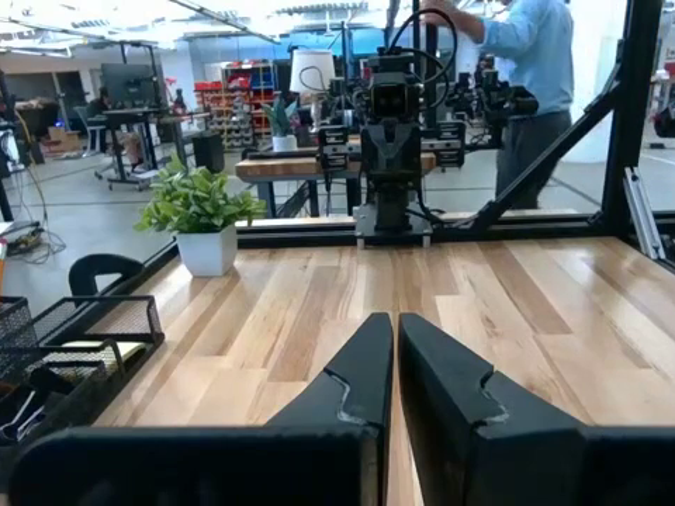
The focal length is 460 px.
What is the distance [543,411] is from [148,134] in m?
5.402

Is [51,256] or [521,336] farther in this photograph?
[51,256]

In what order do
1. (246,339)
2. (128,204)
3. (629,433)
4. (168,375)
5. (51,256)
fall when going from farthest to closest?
(128,204) > (51,256) > (246,339) > (168,375) > (629,433)

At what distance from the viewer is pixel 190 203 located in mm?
632

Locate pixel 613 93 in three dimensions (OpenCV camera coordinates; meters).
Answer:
(0.417, -0.241, 0.663)

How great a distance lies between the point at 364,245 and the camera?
76.3cm

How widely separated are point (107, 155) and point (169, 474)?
6023mm

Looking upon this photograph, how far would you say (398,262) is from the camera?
0.691m

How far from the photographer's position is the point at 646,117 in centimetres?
66.7

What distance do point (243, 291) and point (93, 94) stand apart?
515.8 centimetres

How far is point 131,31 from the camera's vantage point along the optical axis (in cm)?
466.9

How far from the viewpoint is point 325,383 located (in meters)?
0.071

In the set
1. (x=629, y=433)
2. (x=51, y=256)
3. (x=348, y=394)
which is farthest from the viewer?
(x=51, y=256)

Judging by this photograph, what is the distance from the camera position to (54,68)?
471.9 centimetres

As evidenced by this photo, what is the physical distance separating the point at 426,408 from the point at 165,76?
546.9 centimetres

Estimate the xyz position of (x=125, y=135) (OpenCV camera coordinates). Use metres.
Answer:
(-2.270, -1.263, 5.009)

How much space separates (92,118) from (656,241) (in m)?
5.258

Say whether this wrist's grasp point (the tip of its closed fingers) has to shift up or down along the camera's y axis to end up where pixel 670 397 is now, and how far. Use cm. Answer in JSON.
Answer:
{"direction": "down", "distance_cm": 9.9}

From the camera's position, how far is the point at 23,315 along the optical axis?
0.392m

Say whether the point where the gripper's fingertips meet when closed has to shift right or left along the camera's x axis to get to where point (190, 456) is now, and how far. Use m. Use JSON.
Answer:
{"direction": "left", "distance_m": 0.027}

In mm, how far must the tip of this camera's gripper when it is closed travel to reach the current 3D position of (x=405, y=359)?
16

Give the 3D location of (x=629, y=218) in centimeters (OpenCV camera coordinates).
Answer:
(47.1, -5.6, 70.8)

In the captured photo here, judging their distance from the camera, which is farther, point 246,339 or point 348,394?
point 246,339

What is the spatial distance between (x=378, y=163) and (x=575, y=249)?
1.096 ft

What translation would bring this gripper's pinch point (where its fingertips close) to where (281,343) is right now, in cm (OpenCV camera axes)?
(-7.5, 7.7, 38.4)

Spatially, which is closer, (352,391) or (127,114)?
(352,391)

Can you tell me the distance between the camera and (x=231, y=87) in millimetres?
4761
